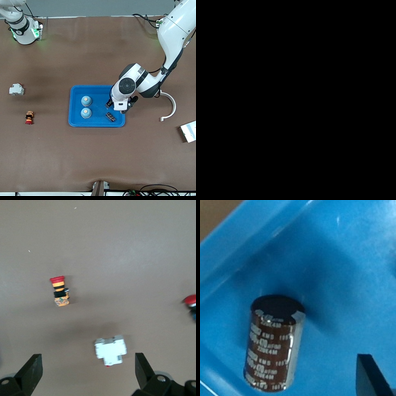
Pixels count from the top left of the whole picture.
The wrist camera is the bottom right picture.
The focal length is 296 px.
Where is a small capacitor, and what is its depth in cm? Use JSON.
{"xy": [273, 343], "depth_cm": 15.0}
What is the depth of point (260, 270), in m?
0.167
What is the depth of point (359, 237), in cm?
15.6
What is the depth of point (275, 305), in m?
0.158
